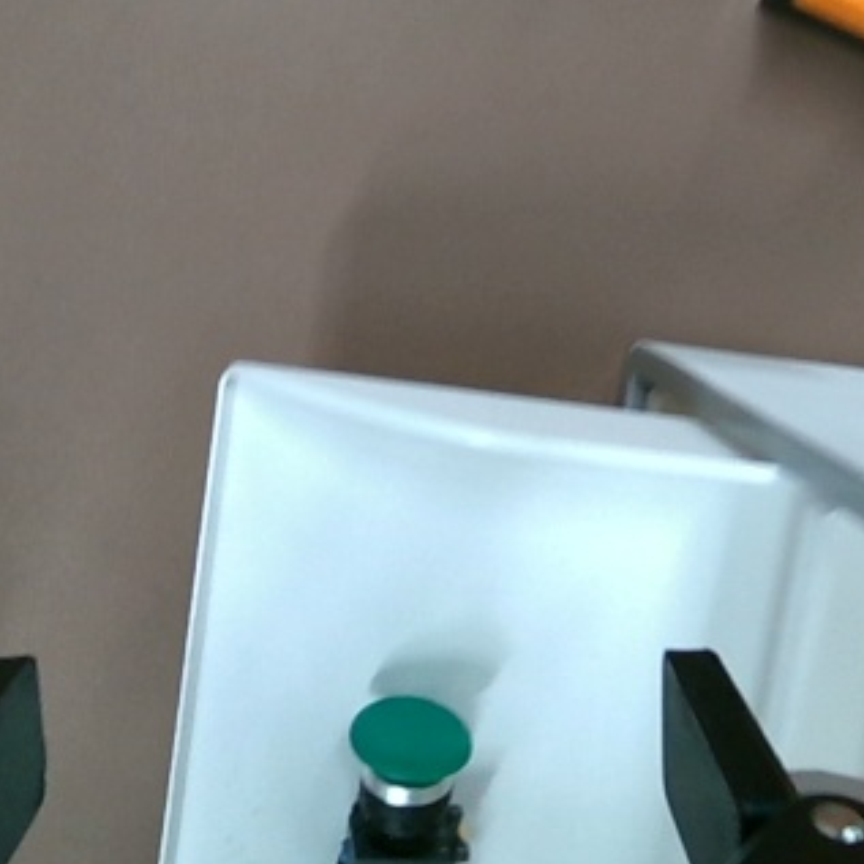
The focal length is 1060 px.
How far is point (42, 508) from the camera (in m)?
0.41
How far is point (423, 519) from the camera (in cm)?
34.2
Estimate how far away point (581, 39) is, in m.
0.40
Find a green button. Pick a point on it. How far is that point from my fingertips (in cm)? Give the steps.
Where the fingertips would meet: pixel (350, 671), depth: about 16.4 cm
Green button: pixel (410, 739), depth: about 32.6 cm
Ahead = object depth - fingertip depth = 32.6 - 16.4 = 16.2 cm
Right of the fingertips: about 0.8 cm
Down from the fingertips: about 8.1 cm
Total distance = sqrt(ahead^2 + right^2 + down^2) = sqrt(16.2^2 + 0.8^2 + 8.1^2) = 18.1 cm
